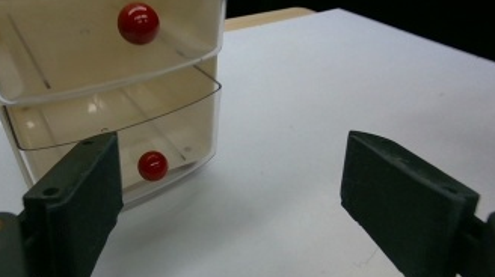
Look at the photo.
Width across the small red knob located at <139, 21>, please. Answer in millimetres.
My estimate is 16 mm.
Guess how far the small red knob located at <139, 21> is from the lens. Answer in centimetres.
Depth: 13.0 cm.
